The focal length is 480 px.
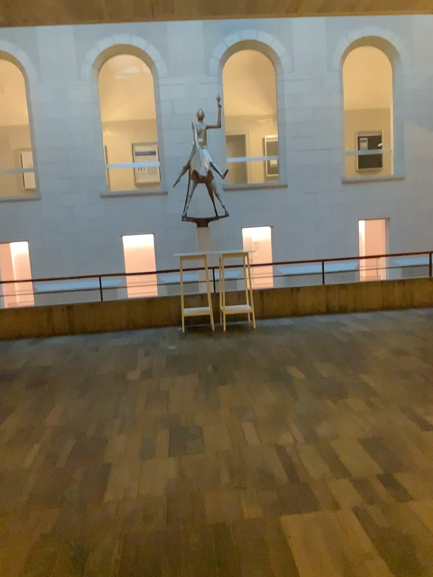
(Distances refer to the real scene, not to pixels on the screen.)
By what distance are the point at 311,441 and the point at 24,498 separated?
1.90 meters

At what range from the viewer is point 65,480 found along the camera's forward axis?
121 inches

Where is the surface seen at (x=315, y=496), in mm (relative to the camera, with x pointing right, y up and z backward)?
(571, -1218, -2730)

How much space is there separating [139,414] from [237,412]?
83 centimetres

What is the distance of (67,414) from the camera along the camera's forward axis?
416cm

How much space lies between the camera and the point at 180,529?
8.18ft

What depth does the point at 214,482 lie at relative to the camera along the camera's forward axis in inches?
115

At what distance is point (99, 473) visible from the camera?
313cm

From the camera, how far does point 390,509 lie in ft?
8.41

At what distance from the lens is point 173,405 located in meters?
4.22

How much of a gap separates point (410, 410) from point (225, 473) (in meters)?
1.70

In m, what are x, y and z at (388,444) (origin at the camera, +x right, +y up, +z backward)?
(1.19, -1.11, -3.30)

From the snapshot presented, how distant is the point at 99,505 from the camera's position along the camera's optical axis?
2.76 meters

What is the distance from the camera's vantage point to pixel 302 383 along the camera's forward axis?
4.58 meters

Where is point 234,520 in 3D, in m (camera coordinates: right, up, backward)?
(0.10, -1.27, -2.55)
